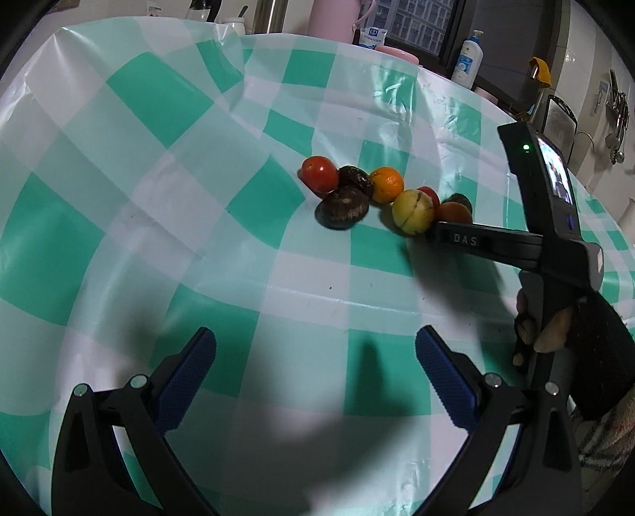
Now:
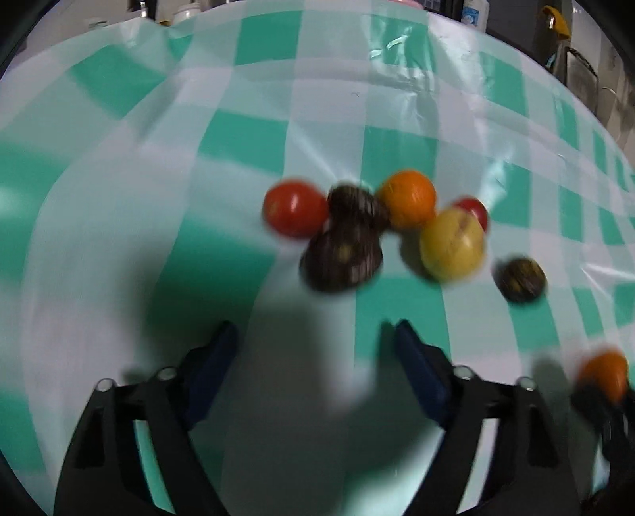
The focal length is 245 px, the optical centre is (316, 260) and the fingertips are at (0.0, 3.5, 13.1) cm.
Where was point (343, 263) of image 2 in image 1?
[346, 205]
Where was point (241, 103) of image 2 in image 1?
[285, 109]
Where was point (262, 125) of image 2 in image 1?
[299, 126]
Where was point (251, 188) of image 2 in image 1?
[293, 158]
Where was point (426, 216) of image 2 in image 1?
[397, 194]
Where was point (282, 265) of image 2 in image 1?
[306, 205]
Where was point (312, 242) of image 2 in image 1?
[326, 196]
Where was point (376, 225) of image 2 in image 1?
[365, 192]
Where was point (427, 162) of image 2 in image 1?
[401, 167]
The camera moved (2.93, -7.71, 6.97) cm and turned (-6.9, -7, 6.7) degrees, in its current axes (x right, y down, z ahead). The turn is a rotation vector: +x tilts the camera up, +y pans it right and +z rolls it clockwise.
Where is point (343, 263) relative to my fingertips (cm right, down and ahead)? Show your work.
In image 1: (346, 205)
Lens distortion: small
With the camera's turn undone = (346, 205) rotated by (6.9, 7, -6.7) degrees = (370, 166)
Parallax in y = 166 - 263 = -97 px
Pixels from centre = 166 - 260 = -94 px
Depth = (focal length · move down - pixels from centre · move ahead) / parallax = (245 · (-7.71) - (-94) · 6.97) / (-97) = (-1888.95 - (-655.18)) / (-97) = -1233.77 / (-97) = 12.7 cm
Right of the camera = (x - centre x) · depth / focal length = (343 - 316) · 12.7 / 245 = 1.4 cm
Down from the camera = (y - centre y) · depth / focal length = (263 - 260) · 12.7 / 245 = 0.2 cm
Offset = (right, down, depth) - fingertips = (1.4, 0.2, 12.7) - (0.0, 3.5, 13.1) = (1.4, -3.3, -0.4) cm
Between the fingers? no
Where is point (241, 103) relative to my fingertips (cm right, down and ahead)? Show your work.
In image 1: (285, 109)
Lens distortion: too large to triangulate
Estimated depth ≈ 15.5 cm
Right of the camera ≈ -5.9 cm
Down from the camera ≈ -12.2 cm
Offset = (right, down, depth) - fingertips = (-5.9, -12.2, 15.5) - (0.0, 3.5, 13.1) = (-5.9, -15.7, 2.4) cm
Between the fingers? no
